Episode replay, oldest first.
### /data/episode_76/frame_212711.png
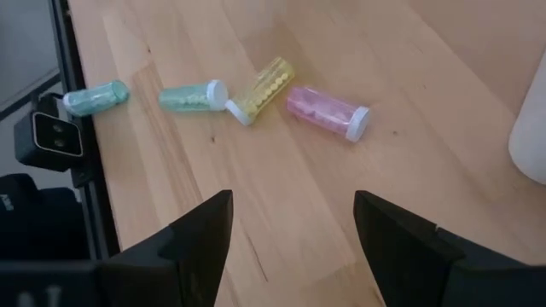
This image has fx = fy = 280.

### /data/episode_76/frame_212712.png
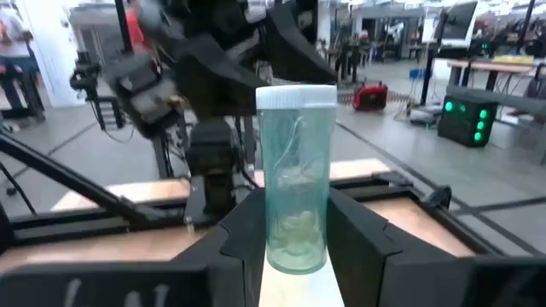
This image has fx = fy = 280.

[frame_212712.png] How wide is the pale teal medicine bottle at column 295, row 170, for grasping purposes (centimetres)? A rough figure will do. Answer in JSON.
{"result_cm": 2}
